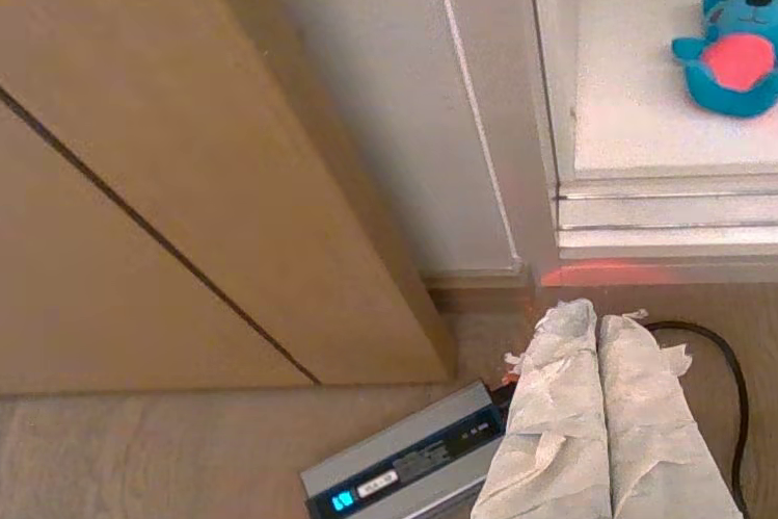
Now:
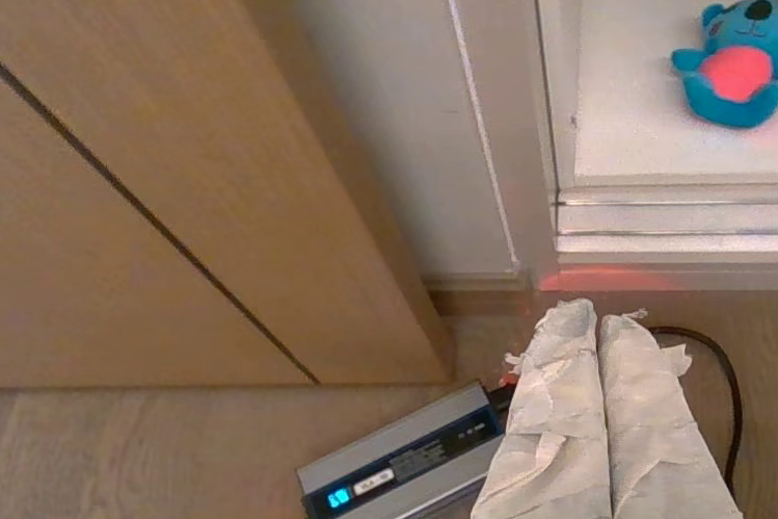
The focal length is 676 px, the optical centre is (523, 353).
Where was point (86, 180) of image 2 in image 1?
[77, 187]
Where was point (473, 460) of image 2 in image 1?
[477, 460]
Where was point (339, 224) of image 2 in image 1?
[335, 226]
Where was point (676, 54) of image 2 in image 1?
[676, 43]
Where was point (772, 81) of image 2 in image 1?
[775, 69]
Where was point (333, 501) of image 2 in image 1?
[337, 504]
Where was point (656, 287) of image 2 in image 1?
[660, 281]
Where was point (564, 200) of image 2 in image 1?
[565, 194]
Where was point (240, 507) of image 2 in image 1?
[244, 510]
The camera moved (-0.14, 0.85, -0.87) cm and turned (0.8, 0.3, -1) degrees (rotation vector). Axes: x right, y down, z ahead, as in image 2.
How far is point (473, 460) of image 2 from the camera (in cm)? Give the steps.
Same point in image 1: (477, 460)
Lens distortion: small
Without the rotation = (477, 460) rotated by (-0.8, -0.3, 1) degrees = (471, 469)
Shift in y = 469 - 460 = 9 px, too small to triangulate
Estimated depth ≈ 70.8 cm
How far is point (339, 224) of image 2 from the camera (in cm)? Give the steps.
Same point in image 1: (335, 226)
Lens distortion: small
Without the rotation = (335, 226) rotated by (-0.8, -0.3, 1) degrees = (334, 232)
Shift in y = 232 - 224 = 8 px, too small to triangulate
Estimated depth ≈ 51.1 cm
